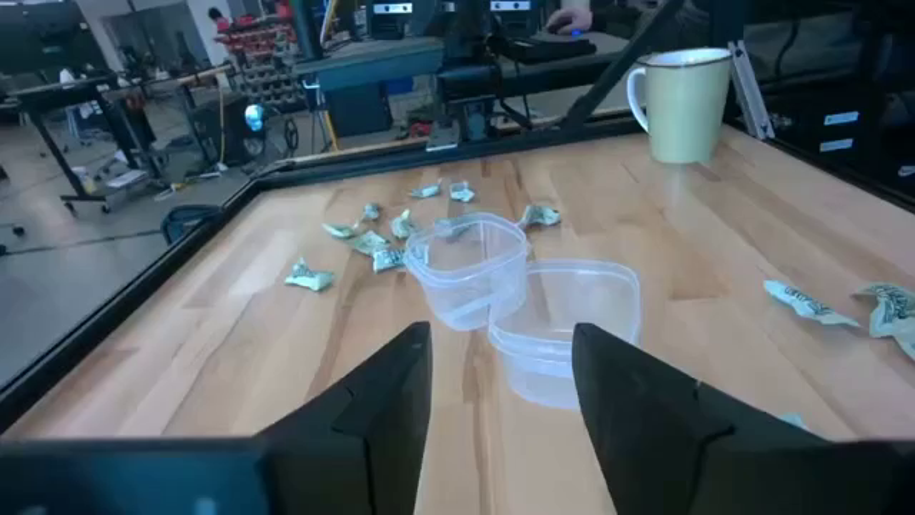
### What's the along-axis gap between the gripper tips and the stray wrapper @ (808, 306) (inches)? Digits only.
5.1

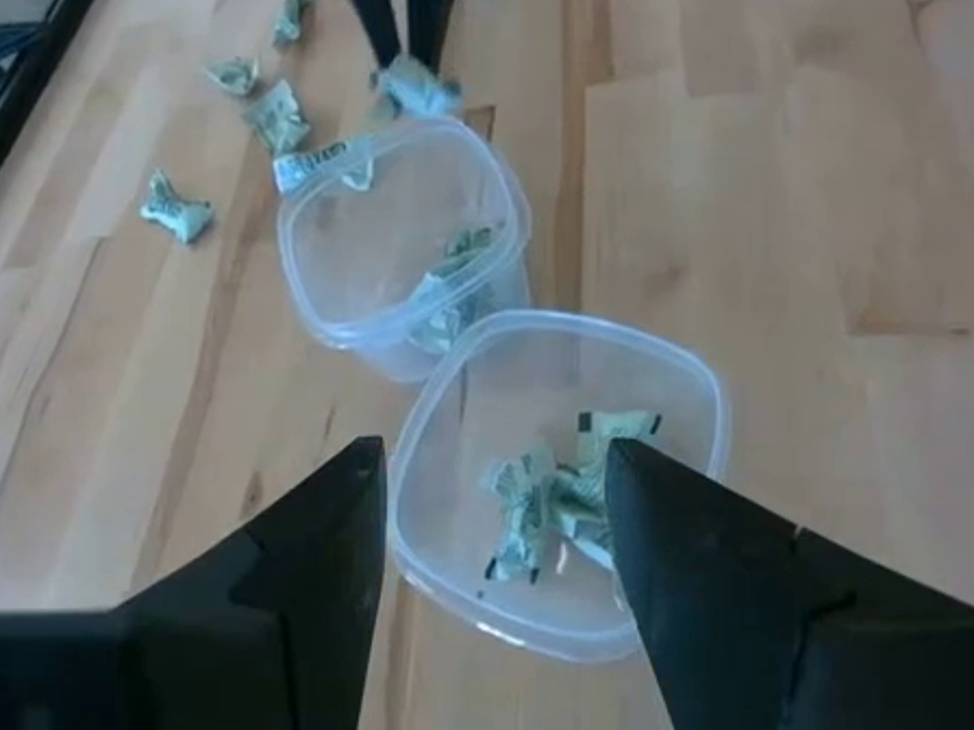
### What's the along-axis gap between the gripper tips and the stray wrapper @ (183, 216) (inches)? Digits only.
10.7

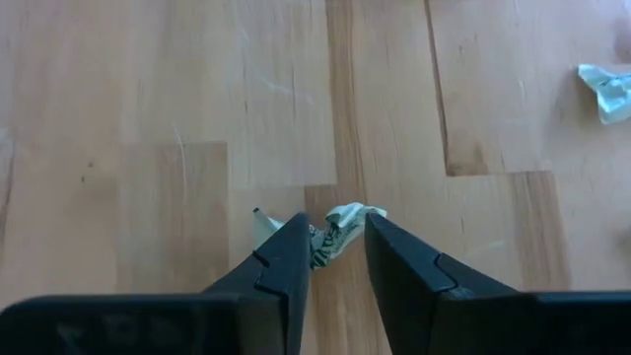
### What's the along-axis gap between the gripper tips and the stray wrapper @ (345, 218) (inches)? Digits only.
0.3

